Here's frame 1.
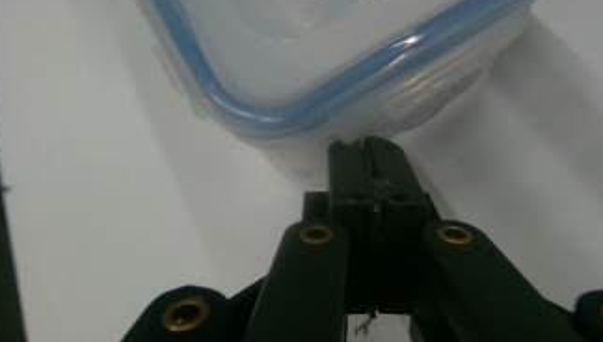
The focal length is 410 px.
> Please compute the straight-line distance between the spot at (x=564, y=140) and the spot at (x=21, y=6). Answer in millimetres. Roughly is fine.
233
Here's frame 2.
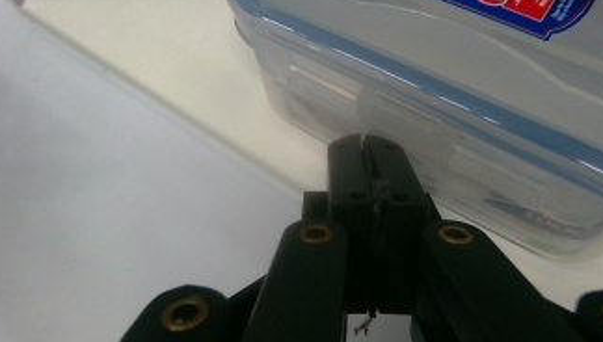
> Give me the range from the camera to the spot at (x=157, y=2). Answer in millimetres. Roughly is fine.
180
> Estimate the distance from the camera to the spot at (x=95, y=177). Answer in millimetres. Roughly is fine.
152
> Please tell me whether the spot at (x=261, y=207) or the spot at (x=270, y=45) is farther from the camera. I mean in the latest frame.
spot at (x=261, y=207)
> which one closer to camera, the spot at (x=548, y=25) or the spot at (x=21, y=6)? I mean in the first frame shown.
spot at (x=548, y=25)
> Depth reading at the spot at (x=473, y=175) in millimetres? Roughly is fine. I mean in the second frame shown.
87
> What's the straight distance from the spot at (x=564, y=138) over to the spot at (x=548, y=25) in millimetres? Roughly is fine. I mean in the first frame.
44
